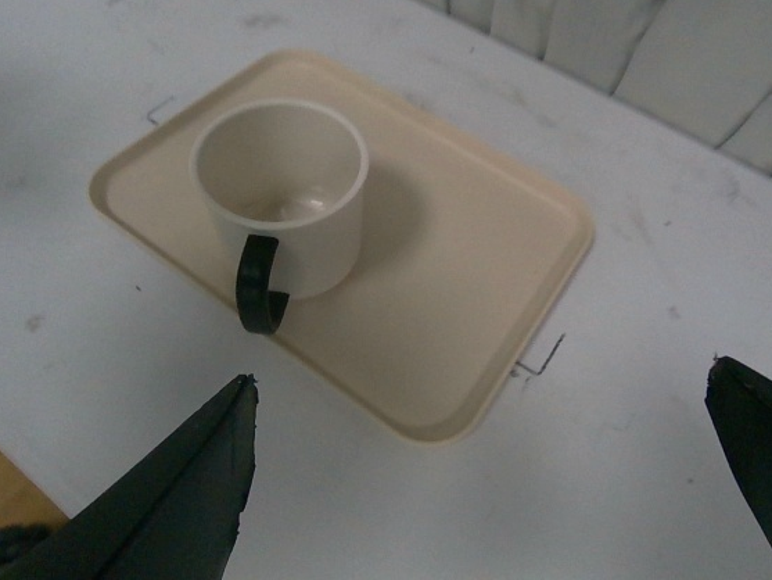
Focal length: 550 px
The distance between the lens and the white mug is 14.9 inches.
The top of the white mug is 3.6 inches above the table.
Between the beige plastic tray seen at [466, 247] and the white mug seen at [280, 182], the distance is 5.3 inches.
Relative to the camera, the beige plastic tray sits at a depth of 15.2 inches.
